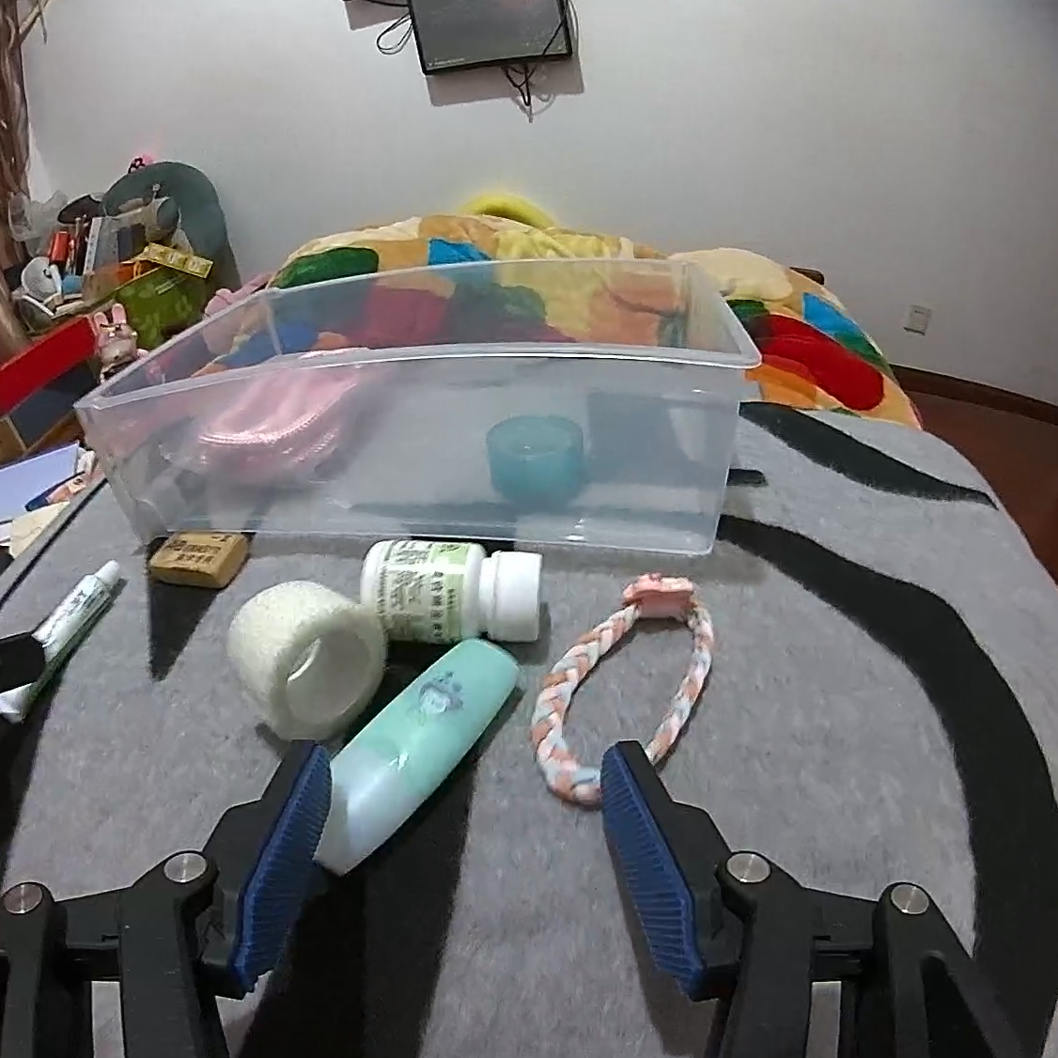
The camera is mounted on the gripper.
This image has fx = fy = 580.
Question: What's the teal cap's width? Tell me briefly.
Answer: Approximately 3.1 cm.

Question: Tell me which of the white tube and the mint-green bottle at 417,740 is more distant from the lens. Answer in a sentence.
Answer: The white tube sits farther back.

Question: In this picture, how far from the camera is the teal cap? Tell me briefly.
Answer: 17.5 cm or so.

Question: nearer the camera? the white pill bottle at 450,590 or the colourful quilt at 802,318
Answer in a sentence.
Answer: The white pill bottle sits closer.

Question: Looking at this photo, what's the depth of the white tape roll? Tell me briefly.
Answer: 13.6 cm, roughly.

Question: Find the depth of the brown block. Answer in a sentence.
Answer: That's 21.3 cm.

